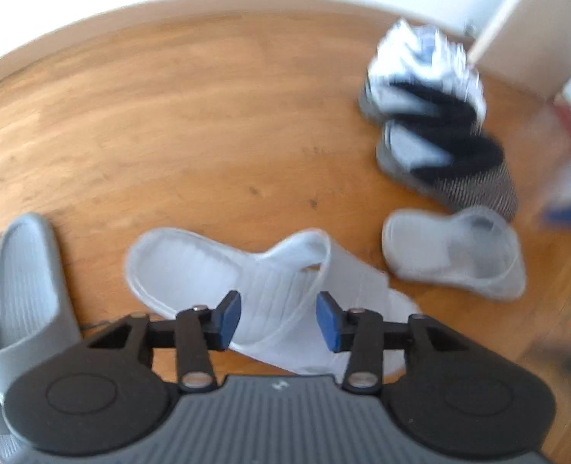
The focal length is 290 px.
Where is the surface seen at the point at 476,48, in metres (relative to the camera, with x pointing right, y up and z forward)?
(0.548, 0.523, 0.529)

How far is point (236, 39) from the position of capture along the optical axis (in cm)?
38.0

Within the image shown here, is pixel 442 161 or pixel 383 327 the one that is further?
pixel 442 161

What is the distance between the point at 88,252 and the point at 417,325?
251mm

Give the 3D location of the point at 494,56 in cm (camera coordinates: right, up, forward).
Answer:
(62.2, 52.0, 53.0)

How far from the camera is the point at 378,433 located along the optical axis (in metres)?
0.04

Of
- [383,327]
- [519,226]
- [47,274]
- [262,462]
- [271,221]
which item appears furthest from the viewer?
[519,226]

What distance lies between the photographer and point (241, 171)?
0.893 feet

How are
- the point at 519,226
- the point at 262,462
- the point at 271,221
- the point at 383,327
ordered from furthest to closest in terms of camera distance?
the point at 519,226 → the point at 271,221 → the point at 383,327 → the point at 262,462

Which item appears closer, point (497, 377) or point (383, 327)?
point (497, 377)

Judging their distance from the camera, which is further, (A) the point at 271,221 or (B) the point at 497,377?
(A) the point at 271,221

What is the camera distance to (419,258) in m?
0.26

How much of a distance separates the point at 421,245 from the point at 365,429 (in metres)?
0.26

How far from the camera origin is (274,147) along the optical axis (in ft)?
0.96

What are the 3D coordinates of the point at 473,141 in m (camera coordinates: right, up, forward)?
(0.248, 0.118, 0.294)

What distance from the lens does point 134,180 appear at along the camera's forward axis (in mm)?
242

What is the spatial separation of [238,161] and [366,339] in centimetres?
23.4

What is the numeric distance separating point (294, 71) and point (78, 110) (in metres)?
0.31

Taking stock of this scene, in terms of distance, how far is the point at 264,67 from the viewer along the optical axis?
13.97 inches

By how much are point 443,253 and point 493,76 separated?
82.3 cm

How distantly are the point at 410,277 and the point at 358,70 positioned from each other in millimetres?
349

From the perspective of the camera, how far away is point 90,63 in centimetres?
30.5

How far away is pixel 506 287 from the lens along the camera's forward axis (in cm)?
26.1
